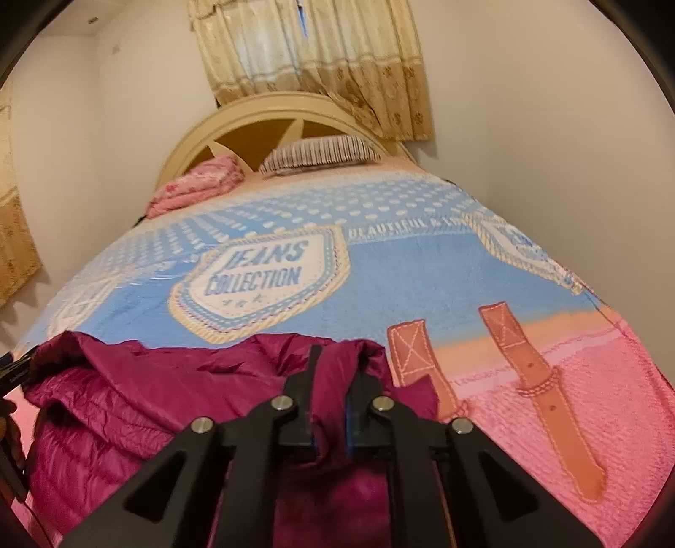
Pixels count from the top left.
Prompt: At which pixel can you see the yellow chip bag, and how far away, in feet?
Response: I don't see a yellow chip bag.

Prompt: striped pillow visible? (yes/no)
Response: yes

